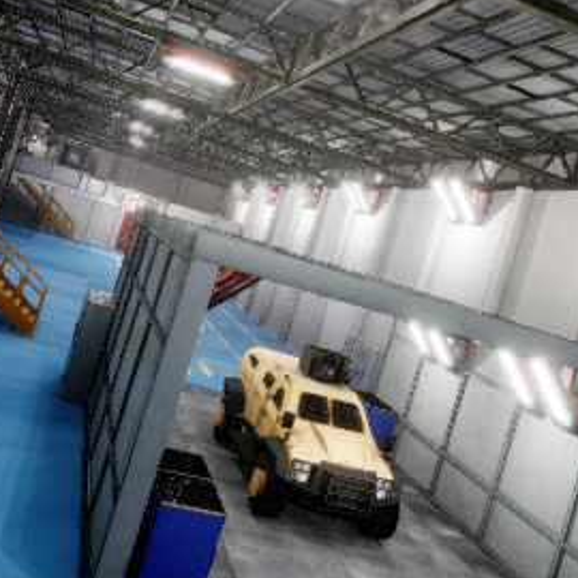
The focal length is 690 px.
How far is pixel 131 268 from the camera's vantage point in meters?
14.9

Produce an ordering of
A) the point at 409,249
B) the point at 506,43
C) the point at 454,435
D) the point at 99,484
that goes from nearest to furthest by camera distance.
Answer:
the point at 99,484
the point at 506,43
the point at 454,435
the point at 409,249

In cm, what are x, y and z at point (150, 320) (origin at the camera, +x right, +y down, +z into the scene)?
(-190, 38, 933)

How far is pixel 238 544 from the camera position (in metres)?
10.6

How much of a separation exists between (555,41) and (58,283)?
24882mm

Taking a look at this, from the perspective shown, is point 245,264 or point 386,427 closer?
point 245,264

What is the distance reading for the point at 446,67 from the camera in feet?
46.1

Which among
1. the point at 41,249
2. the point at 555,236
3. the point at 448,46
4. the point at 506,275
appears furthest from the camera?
the point at 41,249

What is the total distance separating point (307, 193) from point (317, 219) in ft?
6.12

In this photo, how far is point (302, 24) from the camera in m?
13.9

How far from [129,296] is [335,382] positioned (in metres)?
4.37

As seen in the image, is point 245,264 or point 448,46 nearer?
point 245,264

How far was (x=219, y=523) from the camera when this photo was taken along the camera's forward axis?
8328mm

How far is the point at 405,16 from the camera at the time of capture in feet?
30.1

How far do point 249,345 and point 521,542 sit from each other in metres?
18.5

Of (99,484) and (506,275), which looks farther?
(506,275)

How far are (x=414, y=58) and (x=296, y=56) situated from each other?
8.22ft

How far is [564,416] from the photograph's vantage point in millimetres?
12266

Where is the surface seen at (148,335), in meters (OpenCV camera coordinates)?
(-1.97, 0.59, 9.53)

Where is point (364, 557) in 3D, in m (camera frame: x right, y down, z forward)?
(1.19, 4.26, 11.64)

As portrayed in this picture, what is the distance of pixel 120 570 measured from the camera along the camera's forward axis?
26.2 feet

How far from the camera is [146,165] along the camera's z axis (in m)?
58.0

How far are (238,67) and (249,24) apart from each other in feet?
4.29
